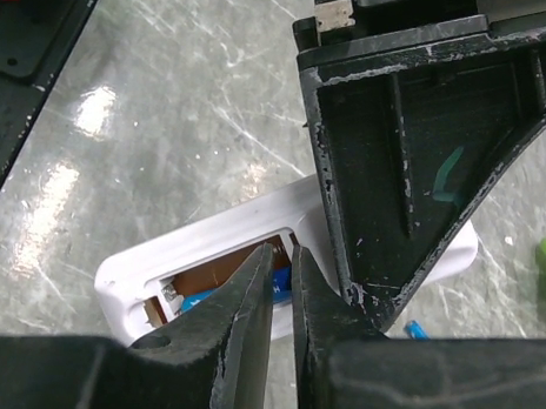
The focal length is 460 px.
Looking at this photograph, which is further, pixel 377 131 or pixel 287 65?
pixel 287 65

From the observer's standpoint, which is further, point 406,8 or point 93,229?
point 93,229

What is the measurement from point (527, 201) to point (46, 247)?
0.452m

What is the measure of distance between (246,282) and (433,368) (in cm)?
8.5

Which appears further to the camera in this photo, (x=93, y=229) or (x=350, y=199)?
(x=93, y=229)

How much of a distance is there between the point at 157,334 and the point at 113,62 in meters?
0.341

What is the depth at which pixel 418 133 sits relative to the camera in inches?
5.11

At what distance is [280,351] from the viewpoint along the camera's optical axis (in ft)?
1.147

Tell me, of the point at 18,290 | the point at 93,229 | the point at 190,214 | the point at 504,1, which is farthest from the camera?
the point at 190,214

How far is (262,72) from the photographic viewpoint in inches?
16.41

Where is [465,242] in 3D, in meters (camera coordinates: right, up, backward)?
(0.063, -0.012, -0.147)

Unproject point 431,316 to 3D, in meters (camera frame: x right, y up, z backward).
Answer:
(0.139, -0.099, -0.399)

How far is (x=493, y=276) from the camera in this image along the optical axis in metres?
0.432

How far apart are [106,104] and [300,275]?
299mm

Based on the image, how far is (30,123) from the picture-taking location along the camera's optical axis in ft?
1.125

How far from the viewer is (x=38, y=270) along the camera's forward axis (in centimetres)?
31.6

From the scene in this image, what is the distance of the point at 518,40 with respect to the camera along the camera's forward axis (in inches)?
4.36

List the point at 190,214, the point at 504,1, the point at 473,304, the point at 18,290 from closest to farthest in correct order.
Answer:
the point at 504,1
the point at 18,290
the point at 190,214
the point at 473,304

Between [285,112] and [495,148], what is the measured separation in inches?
11.65

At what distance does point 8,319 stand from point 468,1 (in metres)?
0.314

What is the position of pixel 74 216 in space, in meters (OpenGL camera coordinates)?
(-0.139, -0.009, -0.334)

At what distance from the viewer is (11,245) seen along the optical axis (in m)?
0.316

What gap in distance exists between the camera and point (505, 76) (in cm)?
12.4
